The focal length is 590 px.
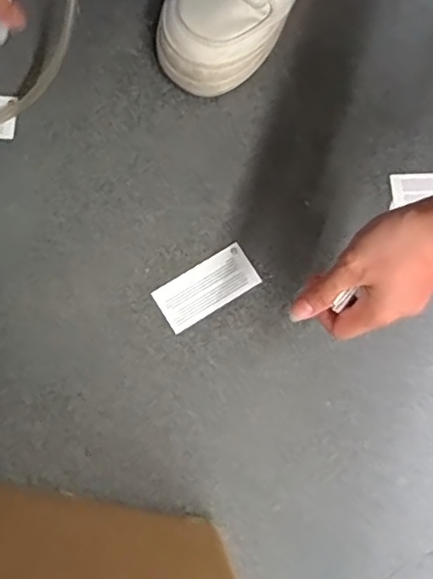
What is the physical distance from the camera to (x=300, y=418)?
47.5 cm

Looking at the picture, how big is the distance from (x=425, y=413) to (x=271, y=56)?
0.334m

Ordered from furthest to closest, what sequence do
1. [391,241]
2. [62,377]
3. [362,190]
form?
1. [362,190]
2. [62,377]
3. [391,241]

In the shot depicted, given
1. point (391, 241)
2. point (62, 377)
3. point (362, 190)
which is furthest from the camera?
point (362, 190)

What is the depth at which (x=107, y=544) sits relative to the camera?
0.966ft

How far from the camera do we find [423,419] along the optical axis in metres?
0.483

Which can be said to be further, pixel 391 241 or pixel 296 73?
pixel 296 73

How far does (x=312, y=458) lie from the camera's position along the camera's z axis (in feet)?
1.535

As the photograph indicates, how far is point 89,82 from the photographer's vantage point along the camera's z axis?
1.697ft

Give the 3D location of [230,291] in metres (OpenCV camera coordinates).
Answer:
(0.011, 0.001, 0.489)

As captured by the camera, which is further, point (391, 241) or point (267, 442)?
point (267, 442)

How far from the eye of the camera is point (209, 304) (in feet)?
1.591

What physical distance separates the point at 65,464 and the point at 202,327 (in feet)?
0.494

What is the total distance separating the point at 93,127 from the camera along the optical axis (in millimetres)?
508

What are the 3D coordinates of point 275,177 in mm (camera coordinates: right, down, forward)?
(50, -98, 514)

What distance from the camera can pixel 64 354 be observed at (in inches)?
18.39

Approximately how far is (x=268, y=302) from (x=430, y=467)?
0.178 metres

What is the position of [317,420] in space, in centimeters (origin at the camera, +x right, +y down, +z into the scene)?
(7.9, 10.3, 47.6)

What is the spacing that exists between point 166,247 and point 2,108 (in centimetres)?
19.2

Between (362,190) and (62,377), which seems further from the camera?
(362,190)

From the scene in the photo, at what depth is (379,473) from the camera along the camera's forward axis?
0.470 meters

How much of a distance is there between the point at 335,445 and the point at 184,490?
0.405 ft

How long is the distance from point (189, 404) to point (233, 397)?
0.117 feet
